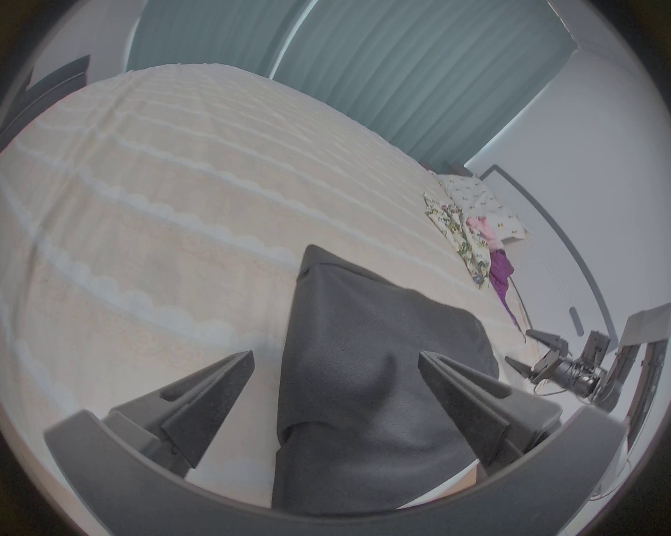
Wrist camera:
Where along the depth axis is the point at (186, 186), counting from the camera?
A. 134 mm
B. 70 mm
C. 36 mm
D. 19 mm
A.
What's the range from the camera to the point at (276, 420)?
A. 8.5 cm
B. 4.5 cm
A.
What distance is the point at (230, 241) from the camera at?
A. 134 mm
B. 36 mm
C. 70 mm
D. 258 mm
A.
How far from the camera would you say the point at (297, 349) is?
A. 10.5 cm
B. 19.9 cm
A.
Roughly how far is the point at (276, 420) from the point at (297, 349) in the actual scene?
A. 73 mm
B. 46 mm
B.
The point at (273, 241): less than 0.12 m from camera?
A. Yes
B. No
B.
